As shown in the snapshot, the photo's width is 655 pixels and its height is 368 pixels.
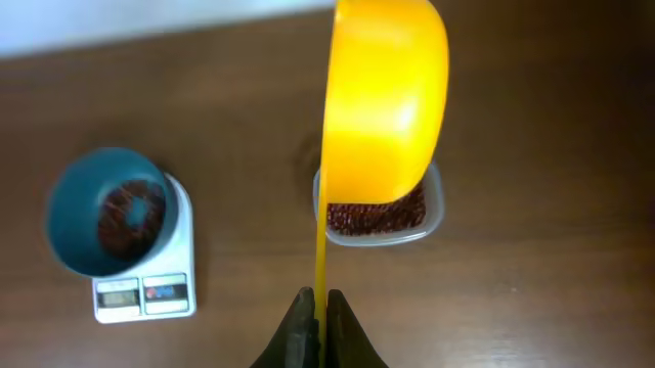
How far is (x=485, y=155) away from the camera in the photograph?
491mm

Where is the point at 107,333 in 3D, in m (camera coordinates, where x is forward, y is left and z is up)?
(0.497, 0.327, -0.228)

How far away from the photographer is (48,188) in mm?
555

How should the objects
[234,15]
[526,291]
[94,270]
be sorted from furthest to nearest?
[234,15] → [526,291] → [94,270]

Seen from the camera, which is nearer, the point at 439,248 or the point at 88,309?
the point at 439,248

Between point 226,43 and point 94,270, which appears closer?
point 94,270

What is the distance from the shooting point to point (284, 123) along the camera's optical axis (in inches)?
21.04

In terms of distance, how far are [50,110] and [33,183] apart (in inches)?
5.19

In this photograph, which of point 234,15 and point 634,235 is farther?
point 234,15

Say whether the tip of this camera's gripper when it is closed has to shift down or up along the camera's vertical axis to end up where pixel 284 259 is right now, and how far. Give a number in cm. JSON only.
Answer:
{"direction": "down", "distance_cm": 7.7}

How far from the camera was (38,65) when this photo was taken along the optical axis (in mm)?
605

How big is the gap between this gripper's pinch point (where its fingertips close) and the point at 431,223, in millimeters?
352

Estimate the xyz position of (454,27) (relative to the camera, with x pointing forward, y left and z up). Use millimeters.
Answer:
(538, -212, 255)

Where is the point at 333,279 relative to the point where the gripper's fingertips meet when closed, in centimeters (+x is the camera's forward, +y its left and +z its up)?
(38.4, -1.2, -10.4)

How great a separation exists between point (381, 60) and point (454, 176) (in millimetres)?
435

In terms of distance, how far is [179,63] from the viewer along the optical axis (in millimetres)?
576

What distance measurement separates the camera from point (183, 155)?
0.541 metres

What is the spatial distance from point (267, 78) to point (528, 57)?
0.416m

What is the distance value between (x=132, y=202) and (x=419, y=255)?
426 mm

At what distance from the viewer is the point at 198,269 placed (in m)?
0.502

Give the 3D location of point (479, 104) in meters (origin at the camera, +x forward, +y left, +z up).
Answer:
(0.508, -0.238, 0.121)

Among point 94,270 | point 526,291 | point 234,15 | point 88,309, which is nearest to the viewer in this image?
point 94,270

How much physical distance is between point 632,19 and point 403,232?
1.622ft

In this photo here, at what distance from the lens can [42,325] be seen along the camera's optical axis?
509 mm

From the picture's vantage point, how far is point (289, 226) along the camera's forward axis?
50.0 cm

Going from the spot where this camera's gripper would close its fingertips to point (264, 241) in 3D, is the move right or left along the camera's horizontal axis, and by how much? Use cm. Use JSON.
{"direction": "left", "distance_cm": 9.0}
